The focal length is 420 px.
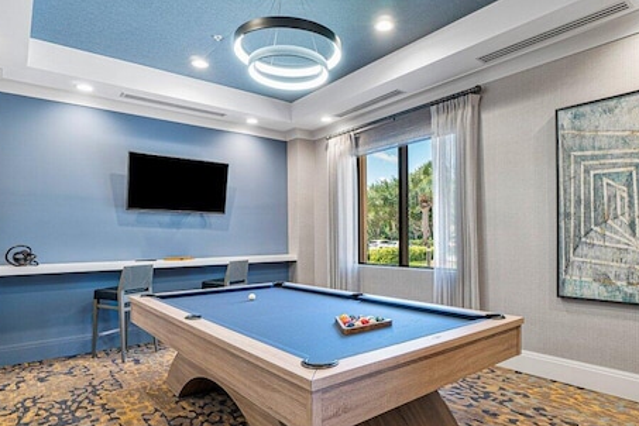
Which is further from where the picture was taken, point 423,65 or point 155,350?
point 155,350

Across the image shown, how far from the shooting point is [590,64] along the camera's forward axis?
128 inches

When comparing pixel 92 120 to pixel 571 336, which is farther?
pixel 92 120

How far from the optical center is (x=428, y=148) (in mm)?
5018

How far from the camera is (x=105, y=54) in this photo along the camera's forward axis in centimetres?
459

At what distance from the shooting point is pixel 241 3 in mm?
3532

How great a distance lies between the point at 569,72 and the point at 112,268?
489 cm

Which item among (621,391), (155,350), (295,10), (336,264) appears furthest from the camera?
(336,264)

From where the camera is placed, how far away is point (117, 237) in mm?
5119

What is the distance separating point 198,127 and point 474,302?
411 cm

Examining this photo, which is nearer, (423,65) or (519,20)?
(519,20)

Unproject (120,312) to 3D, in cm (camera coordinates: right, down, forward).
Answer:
(-196, 100, 439)

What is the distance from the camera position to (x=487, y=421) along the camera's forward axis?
2663 millimetres

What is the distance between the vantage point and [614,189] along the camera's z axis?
9.92 feet

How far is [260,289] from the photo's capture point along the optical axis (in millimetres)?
3999

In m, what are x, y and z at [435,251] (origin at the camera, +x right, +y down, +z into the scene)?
(1.24, 0.42, 4.35)

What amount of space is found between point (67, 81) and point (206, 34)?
1587 mm

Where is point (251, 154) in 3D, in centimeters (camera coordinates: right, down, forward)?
(-94, -83, 621)

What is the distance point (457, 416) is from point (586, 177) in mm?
2127

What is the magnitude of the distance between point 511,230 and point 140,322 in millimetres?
3230

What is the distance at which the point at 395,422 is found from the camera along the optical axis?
7.36 ft

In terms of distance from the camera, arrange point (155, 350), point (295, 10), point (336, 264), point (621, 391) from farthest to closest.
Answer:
point (336, 264)
point (155, 350)
point (295, 10)
point (621, 391)

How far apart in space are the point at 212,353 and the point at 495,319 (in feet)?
5.07
